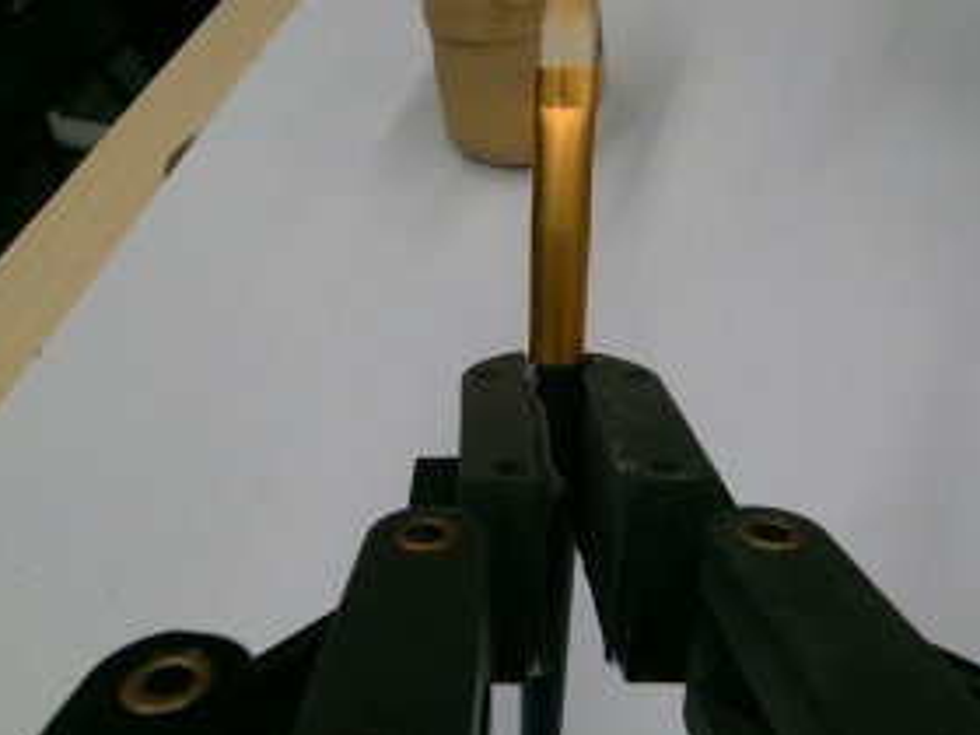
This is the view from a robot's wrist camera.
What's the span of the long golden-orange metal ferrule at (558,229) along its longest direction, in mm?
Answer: approx. 33mm
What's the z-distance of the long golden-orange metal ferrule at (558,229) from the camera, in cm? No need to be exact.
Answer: approx. 9cm
